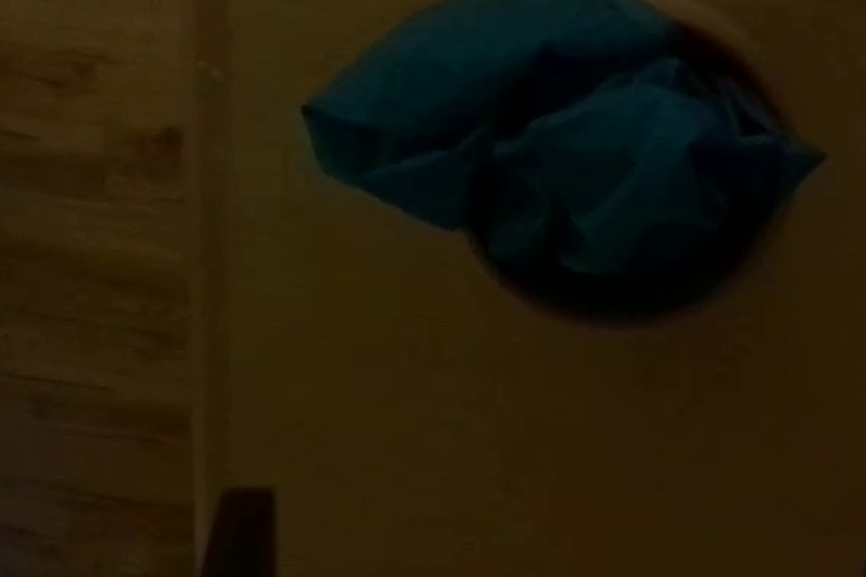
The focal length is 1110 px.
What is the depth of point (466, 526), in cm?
58.8
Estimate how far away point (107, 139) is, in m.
1.340
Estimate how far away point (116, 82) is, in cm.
130.0
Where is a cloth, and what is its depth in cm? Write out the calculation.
Position in the image: (580, 131)
Edges: (392, 31), (752, 245)
Size in pixels = √((752 − 392)² + (245 − 31)²) = 419 px
True size ≈ 12.9 cm
Depth = focal length × true size / size in pixels = 1110 × 12.9 / 419 = 34.2 cm
